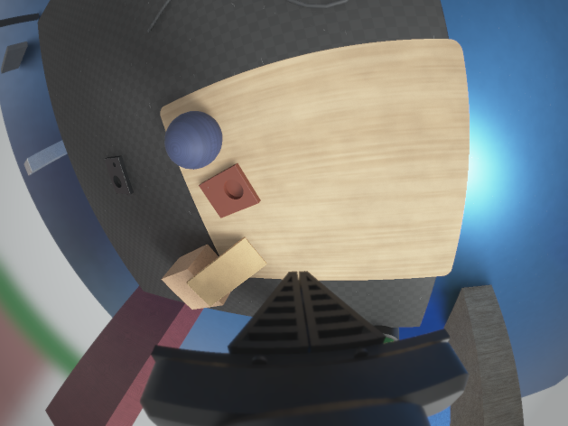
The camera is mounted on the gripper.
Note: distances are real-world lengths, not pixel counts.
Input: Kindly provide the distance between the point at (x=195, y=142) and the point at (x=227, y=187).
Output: ~98 mm
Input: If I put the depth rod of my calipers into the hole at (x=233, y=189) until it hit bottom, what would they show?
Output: ~7 mm
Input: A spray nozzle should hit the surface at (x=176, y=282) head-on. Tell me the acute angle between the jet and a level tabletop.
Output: ~90 degrees
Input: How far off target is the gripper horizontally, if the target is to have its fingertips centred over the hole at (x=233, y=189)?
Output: ~126 mm
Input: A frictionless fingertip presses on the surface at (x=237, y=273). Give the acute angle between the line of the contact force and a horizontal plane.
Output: ~52 degrees
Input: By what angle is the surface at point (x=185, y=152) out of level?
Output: ~21 degrees
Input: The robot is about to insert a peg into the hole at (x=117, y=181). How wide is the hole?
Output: ~26 mm
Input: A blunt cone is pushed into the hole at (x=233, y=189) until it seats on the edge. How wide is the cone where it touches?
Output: ~29 mm
